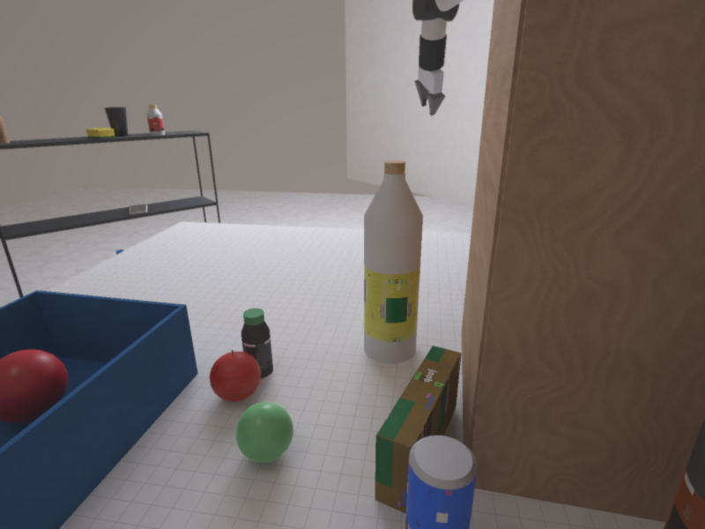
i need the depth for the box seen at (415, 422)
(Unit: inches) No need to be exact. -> 17 inches
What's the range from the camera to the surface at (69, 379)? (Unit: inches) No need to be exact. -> 25 inches
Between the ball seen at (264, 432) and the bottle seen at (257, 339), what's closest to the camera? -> the ball
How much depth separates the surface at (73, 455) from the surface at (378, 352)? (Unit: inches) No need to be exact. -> 10 inches
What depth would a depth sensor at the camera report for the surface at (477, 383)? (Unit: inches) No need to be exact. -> 17 inches
